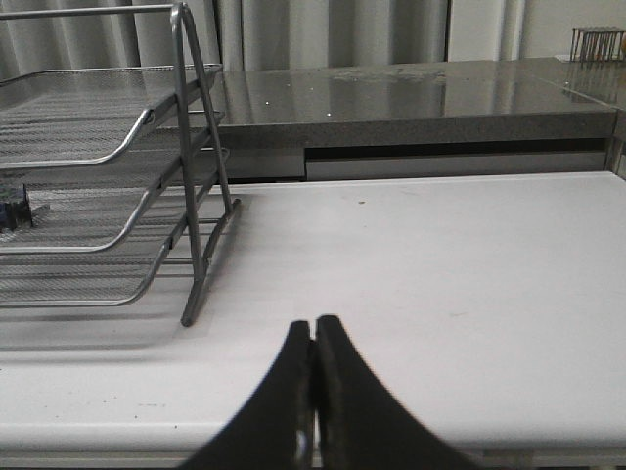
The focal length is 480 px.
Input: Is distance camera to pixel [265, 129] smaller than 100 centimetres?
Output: yes
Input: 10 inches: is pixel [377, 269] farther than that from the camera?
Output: yes
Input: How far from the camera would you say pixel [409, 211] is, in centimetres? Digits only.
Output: 64.1
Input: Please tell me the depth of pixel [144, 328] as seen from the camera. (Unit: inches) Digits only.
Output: 17.3
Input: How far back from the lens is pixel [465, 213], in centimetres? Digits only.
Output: 62.5
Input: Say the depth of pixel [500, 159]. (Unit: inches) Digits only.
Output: 28.7
